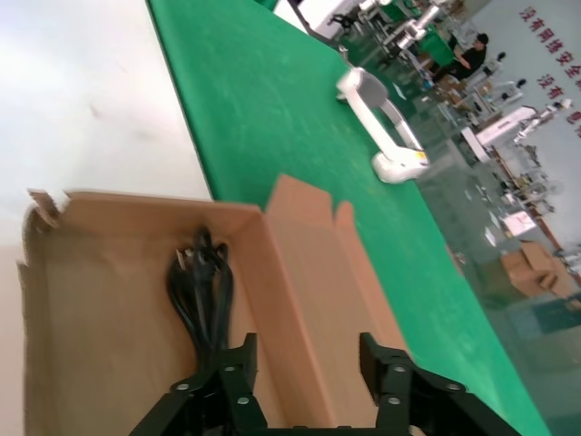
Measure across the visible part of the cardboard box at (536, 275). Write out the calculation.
True size ≈ 44.5 cm
Endpoints: (517, 288), (559, 260)
Size in pixels = √((559 − 517)² + (288 − 260)²) = 50 px
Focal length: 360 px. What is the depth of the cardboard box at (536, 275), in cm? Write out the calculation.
Distance from the camera = focal length × true size ÷ size in pixels = 360 × 44.5 ÷ 50 = 320.4 cm
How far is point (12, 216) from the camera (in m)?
0.249
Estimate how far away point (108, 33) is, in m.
0.396
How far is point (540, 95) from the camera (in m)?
5.509
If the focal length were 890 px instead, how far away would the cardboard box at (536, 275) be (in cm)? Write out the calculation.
Distance from the camera = focal length × true size ÷ size in pixels = 890 × 44.5 ÷ 50 = 792.1 cm
